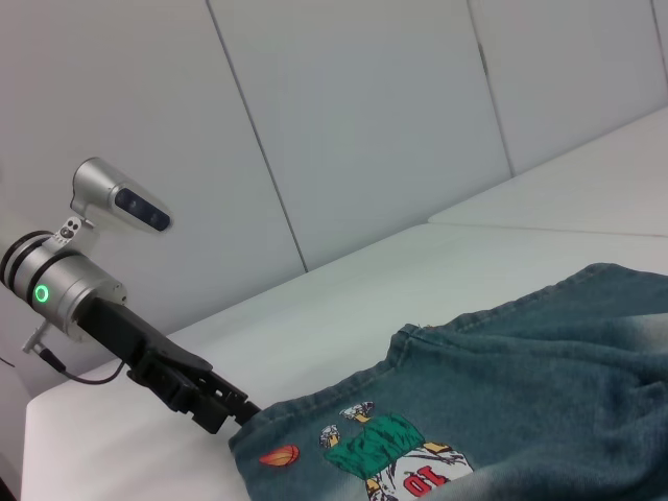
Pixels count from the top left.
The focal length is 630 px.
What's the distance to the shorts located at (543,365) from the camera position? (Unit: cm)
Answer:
38.8 cm
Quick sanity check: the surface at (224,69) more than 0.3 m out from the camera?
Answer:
Yes
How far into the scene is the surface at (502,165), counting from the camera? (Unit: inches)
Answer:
41.0 in
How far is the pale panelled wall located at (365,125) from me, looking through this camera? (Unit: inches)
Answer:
37.0 in
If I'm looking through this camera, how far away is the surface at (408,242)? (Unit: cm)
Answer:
88.7 cm
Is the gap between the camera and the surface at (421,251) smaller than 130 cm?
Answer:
Yes
